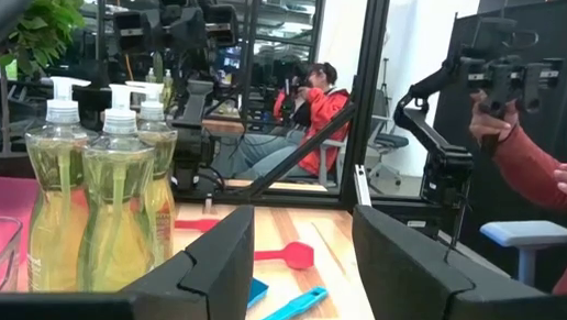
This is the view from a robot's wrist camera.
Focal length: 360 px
Point (269,9) has a depth from the camera of 4407 millimetres.
The nearer to the camera, of point (231,13) and point (389,223), is point (389,223).
The z-distance from the camera to point (244,254) is 84 millimetres.
With point (293,279) set to zero depth, point (457,130) sits at 2167 millimetres.
Point (393,62) appears at a camera distance of 4414 millimetres.
The 3D distance between point (269,9) and point (293,279) comes to 4414 millimetres.
